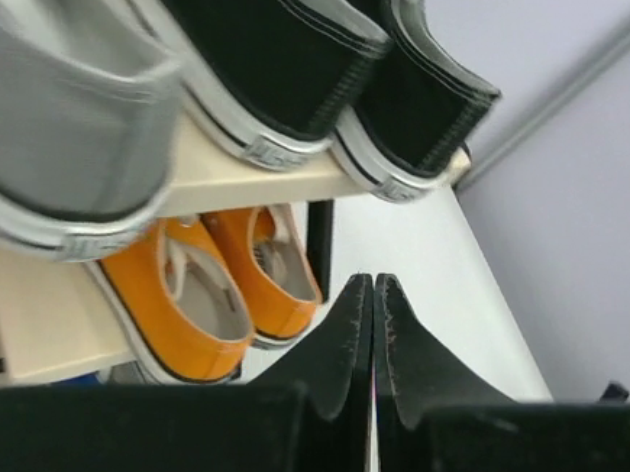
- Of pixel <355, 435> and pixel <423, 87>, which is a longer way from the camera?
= pixel <423, 87>
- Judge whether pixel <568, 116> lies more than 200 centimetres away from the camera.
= no
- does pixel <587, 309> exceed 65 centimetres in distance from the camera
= yes
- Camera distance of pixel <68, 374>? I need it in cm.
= 38.2
